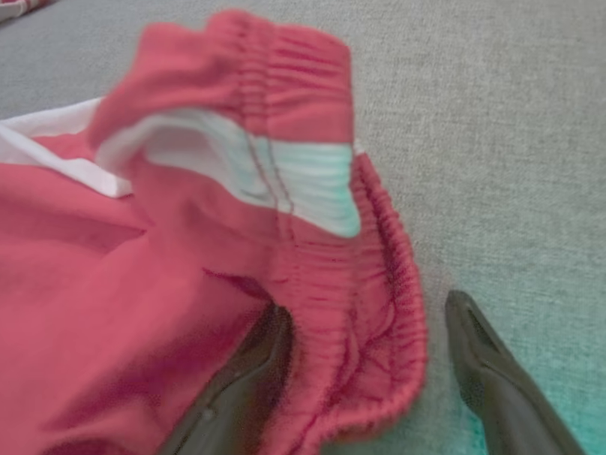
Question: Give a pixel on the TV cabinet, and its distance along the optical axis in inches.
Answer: not in this picture

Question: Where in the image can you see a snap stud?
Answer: snap stud not found

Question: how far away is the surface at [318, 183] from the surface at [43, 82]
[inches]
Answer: 9.0

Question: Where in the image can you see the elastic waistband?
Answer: [350, 304]

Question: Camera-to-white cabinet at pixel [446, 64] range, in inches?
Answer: not in frame

